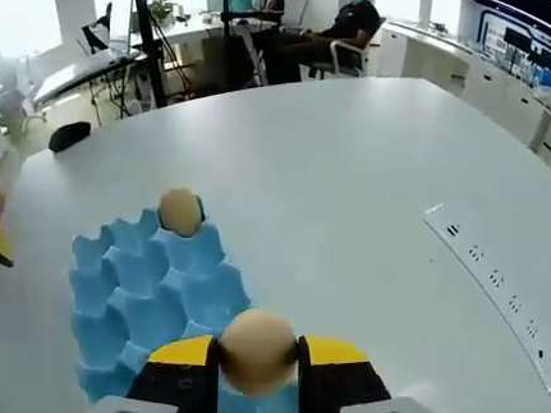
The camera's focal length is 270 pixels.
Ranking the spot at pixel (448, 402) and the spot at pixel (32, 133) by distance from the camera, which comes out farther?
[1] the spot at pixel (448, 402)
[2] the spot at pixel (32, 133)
[2]
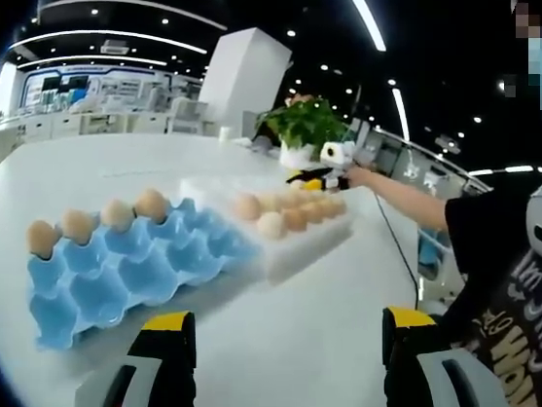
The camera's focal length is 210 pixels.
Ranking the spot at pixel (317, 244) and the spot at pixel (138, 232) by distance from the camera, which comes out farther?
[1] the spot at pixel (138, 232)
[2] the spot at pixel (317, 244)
[2]
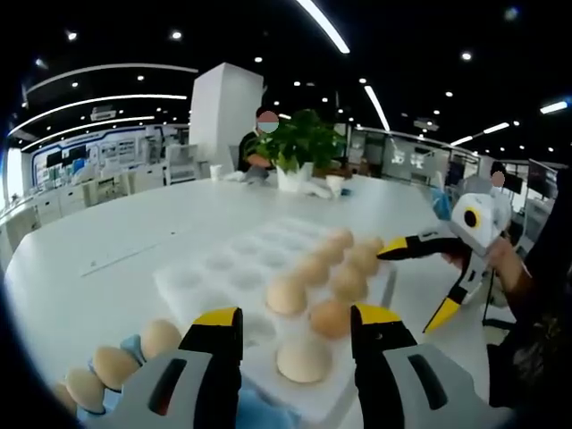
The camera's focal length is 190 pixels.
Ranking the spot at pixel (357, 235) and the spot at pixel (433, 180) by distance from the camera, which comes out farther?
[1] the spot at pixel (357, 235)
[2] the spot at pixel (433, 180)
[2]
